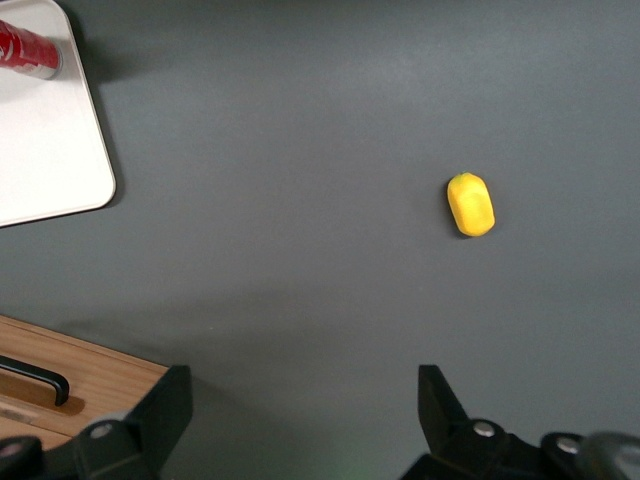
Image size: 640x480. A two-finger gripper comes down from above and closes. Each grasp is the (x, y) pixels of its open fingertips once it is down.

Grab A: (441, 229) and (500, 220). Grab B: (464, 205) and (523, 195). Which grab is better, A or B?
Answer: A

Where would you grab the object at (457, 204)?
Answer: [[438, 217], [498, 205]]

